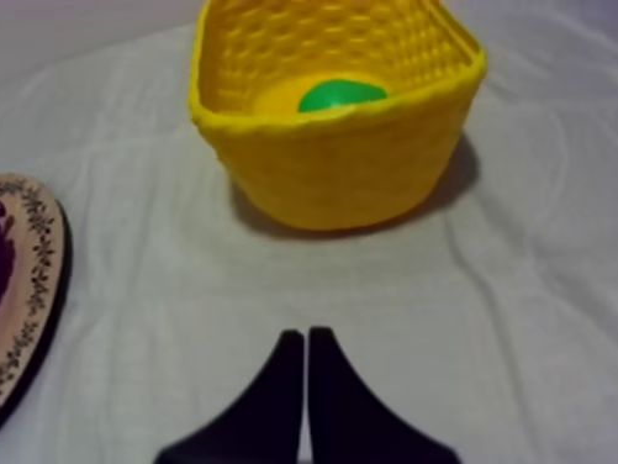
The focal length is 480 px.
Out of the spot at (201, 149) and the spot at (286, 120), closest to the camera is the spot at (286, 120).
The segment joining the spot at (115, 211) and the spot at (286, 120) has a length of 20.0 centimetres.
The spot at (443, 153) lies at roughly 29.1 centimetres from the camera.
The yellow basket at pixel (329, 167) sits 26.7 centimetres from the camera.
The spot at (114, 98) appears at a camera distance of 48.8 centimetres.
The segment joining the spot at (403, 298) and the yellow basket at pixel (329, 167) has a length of 9.3 centimetres.
